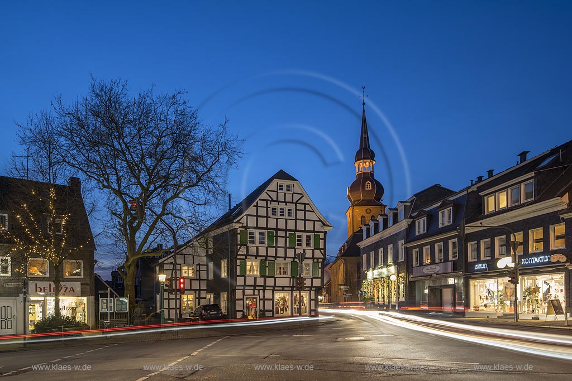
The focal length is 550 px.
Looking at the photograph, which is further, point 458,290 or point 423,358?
point 458,290

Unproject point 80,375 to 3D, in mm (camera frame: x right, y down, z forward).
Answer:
(-5260, 4737, 14094)

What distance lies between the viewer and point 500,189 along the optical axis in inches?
1633

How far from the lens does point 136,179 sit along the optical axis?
111 feet

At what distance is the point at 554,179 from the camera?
3681 centimetres

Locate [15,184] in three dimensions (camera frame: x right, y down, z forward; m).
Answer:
(-17.68, -0.36, 35.94)

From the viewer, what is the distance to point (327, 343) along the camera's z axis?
2092cm

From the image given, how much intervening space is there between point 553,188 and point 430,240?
1725 centimetres

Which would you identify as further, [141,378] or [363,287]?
[363,287]

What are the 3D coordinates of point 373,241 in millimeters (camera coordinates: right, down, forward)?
(11326, 6616, 70812)

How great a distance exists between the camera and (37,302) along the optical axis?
39.8m

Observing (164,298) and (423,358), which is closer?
(423,358)

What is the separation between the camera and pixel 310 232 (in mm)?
56031

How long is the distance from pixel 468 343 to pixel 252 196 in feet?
132

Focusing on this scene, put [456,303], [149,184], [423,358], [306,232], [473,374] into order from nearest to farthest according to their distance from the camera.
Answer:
1. [473,374]
2. [423,358]
3. [149,184]
4. [456,303]
5. [306,232]

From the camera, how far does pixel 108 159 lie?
1302 inches

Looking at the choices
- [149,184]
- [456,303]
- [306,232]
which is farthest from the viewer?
[306,232]

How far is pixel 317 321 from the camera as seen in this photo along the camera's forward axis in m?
43.6

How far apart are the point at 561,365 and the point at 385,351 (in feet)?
17.9

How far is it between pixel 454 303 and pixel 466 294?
284cm

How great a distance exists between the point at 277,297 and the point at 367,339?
107 feet

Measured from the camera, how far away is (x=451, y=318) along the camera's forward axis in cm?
4153

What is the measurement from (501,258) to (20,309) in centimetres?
3453
